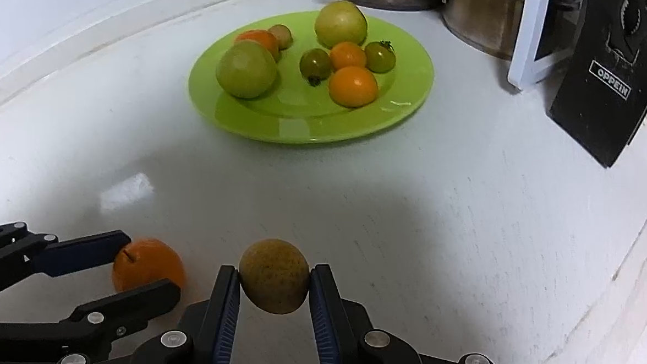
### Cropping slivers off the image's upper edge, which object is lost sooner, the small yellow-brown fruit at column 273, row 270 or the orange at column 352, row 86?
The orange

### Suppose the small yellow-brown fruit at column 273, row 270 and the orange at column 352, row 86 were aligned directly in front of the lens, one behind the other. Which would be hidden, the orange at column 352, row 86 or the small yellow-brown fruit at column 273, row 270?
The orange

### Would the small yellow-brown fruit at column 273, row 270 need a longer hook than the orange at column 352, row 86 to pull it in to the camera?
No

